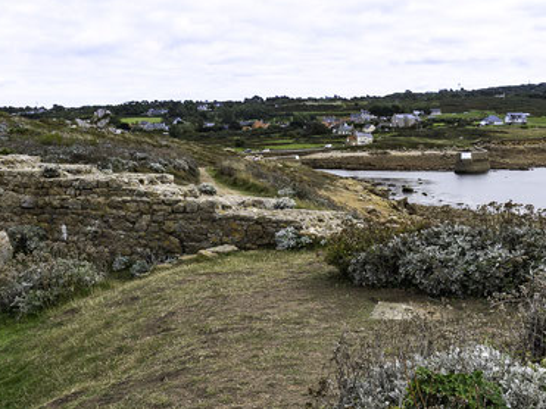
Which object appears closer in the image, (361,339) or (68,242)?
(361,339)

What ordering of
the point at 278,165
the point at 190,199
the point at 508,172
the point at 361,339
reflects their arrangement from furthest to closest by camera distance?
the point at 508,172, the point at 278,165, the point at 190,199, the point at 361,339

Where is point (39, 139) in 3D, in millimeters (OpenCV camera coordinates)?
(-8350, -2339, 21460)

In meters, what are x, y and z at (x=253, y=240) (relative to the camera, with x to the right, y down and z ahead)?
(-0.37, 0.60, 11.17)

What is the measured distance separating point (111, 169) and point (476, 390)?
13.7 m

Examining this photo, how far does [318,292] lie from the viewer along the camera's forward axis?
7880 mm

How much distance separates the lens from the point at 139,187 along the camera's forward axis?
12018 millimetres

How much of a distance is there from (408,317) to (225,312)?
205cm

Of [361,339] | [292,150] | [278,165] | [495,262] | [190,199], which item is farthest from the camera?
[292,150]

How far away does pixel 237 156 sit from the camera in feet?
107

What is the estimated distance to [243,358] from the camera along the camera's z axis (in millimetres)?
5730

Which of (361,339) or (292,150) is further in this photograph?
(292,150)

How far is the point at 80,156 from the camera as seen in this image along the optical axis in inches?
743

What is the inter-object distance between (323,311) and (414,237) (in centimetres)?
196

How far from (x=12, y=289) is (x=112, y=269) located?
98.8 inches

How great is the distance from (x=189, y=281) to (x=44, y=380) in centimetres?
265

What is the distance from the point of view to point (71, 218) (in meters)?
12.3

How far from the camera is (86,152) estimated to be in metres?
19.3

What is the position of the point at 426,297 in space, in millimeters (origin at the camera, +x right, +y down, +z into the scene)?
(1691, 1011, 7371)

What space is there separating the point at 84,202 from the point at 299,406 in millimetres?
8748

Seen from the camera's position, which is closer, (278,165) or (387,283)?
(387,283)

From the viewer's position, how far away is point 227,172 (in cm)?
2383

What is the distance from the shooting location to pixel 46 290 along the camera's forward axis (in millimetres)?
9681
